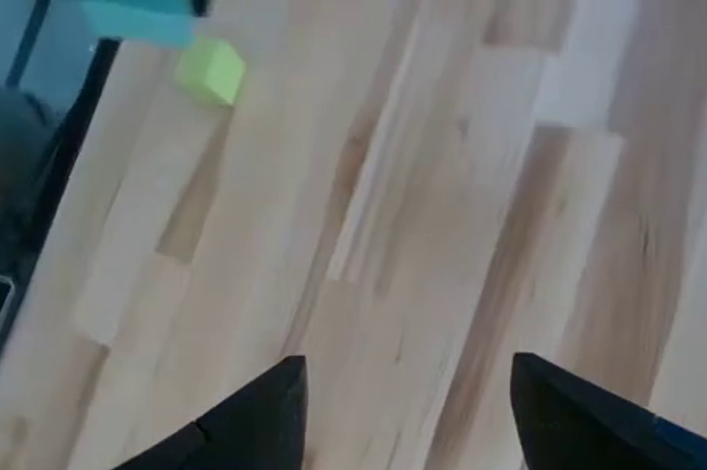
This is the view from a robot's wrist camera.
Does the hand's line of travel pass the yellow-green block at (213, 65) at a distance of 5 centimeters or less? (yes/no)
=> No
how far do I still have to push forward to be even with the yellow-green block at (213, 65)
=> In the pointing direction, the distance still to close between the jaws and the yellow-green block at (213, 65) is 10.0 inches.
